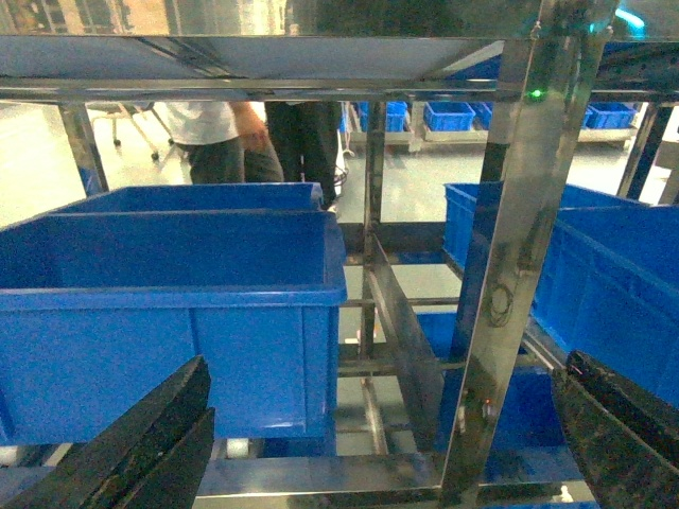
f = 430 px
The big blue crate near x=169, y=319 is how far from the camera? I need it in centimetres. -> 38.3 centimetres.
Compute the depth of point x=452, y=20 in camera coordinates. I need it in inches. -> 8.0 inches.
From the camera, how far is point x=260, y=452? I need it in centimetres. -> 44.5 centimetres.
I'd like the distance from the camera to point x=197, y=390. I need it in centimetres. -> 9.2 centimetres.
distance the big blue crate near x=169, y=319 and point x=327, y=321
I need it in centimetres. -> 14.2 centimetres.
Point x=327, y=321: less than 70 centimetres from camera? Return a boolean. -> True
